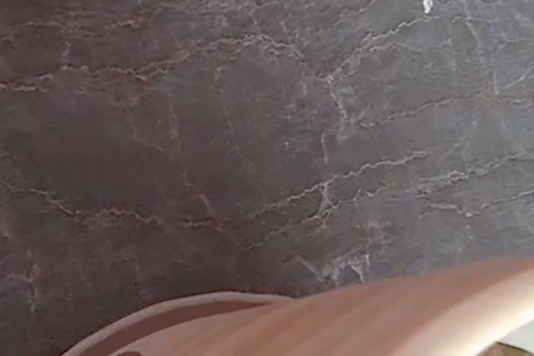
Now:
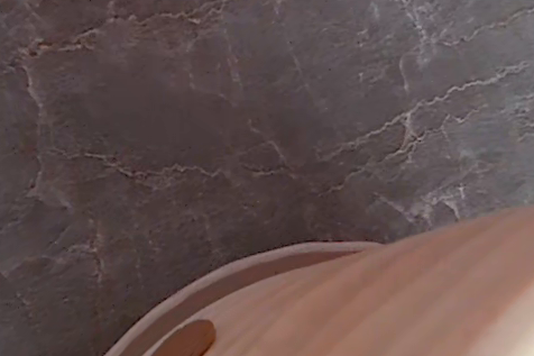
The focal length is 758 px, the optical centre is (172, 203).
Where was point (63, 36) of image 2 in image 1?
[18, 77]
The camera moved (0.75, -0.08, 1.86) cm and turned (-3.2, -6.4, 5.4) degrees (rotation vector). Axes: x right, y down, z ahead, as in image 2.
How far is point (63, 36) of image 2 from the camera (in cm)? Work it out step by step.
Same point in image 1: (18, 77)
Lens distortion: small, but non-square pixels can throw off triangulation
Estimated depth ≈ 24.7 cm
